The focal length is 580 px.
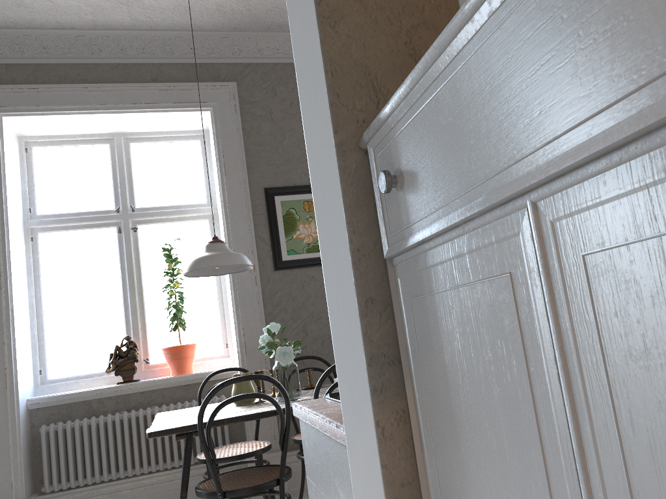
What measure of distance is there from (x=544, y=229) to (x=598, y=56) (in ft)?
0.43

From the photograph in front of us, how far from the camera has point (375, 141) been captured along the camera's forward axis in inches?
29.1

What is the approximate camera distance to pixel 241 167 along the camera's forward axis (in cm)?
418

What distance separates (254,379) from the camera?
7.95 ft

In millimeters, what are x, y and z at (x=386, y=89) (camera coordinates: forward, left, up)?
(824, -40, 229)

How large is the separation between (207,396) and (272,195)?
2.10 metres

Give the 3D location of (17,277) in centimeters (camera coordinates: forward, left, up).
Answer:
(379, 224, -19)

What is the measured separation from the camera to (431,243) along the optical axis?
2.04 ft

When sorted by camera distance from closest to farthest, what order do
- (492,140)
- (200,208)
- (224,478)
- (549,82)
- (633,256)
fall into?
1. (633,256)
2. (549,82)
3. (492,140)
4. (224,478)
5. (200,208)

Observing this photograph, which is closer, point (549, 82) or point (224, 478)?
point (549, 82)

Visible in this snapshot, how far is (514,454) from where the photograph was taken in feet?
1.65

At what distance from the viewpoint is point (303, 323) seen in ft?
13.6

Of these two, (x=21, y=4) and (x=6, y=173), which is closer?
(x=21, y=4)

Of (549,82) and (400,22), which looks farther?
(400,22)

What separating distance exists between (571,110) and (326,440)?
1071 mm

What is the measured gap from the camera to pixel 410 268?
0.69 metres

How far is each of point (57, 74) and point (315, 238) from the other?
211cm

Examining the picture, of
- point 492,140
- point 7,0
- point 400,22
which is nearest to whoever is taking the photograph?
point 492,140

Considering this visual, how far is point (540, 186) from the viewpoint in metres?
0.43

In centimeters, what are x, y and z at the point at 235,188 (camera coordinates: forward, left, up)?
(414, 88, 44)

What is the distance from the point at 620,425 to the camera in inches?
14.7

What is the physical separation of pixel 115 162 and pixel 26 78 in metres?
0.79

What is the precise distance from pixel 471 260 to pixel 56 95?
13.6ft
